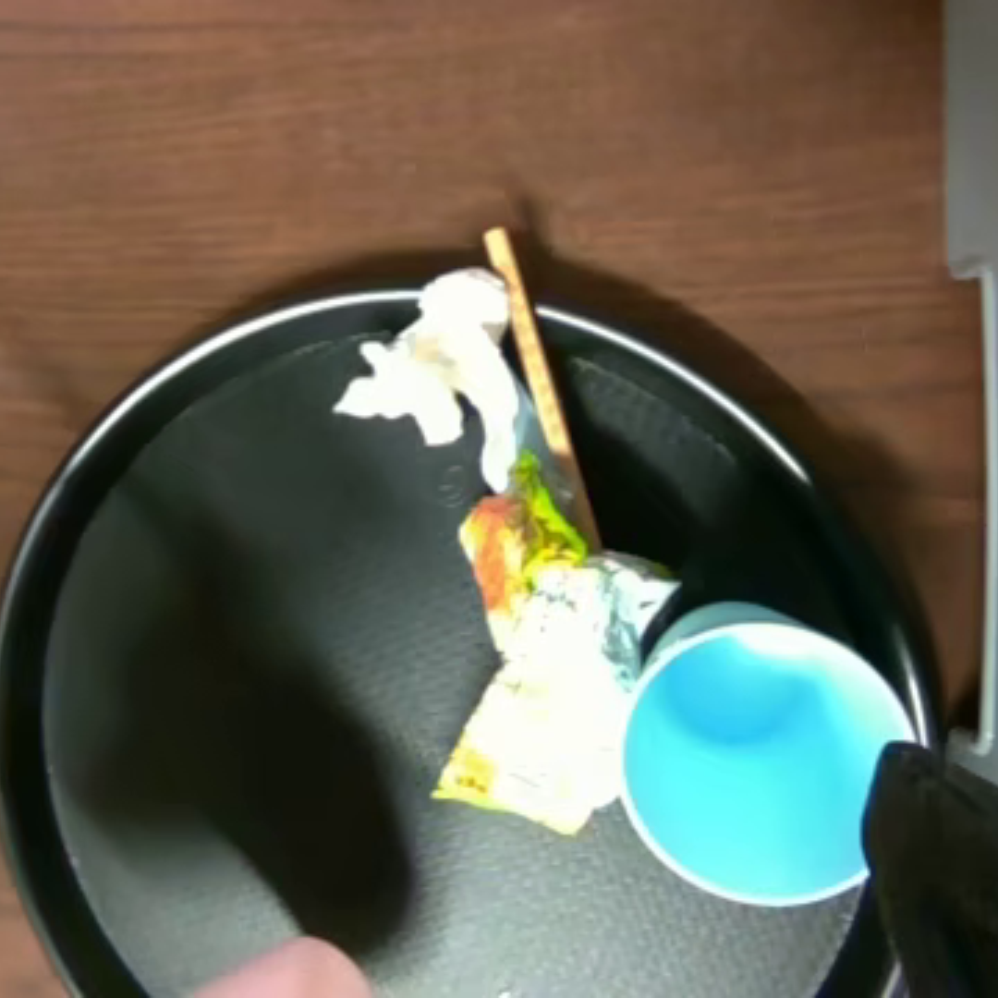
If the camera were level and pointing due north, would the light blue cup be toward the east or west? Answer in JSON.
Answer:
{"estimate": "east"}
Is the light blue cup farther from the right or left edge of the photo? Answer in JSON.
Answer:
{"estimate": "left"}
